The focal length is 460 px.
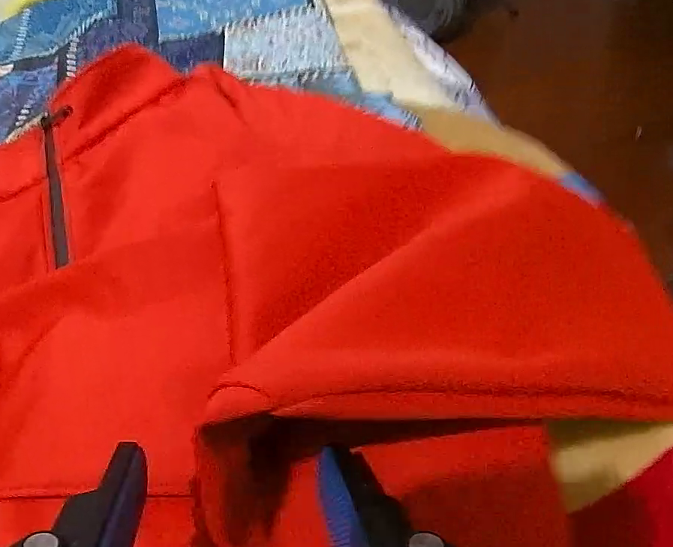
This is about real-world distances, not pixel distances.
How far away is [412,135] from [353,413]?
157 mm

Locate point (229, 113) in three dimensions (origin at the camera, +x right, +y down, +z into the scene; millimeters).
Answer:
(-51, -83, 223)

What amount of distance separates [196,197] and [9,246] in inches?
6.07

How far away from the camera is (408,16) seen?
3.657 ft

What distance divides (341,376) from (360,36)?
0.447 meters

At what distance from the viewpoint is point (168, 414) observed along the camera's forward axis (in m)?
0.155

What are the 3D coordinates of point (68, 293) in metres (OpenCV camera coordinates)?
(-0.144, 0.007, 0.220)

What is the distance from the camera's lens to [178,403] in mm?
158

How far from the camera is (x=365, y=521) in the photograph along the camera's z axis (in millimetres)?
79

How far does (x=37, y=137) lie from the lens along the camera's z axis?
0.271m

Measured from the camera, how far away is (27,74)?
458 millimetres

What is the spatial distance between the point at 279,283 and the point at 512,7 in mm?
1542

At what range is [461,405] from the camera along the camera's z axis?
127 mm

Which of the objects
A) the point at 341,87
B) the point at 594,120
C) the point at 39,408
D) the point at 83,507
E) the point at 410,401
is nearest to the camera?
the point at 83,507

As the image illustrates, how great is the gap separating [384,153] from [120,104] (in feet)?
0.565

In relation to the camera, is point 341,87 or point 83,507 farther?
point 341,87

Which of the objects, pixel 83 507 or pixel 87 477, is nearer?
pixel 83 507

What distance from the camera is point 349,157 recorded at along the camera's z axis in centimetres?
22.0

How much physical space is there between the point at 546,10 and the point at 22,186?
1.574 m

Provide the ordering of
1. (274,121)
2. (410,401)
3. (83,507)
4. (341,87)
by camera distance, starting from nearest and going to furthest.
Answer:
(83,507) → (410,401) → (274,121) → (341,87)

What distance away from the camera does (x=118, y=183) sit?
0.234 m

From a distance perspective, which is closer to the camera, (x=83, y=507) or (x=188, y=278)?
(x=83, y=507)

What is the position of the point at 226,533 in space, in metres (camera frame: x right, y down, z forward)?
(-0.029, 0.075, 0.116)
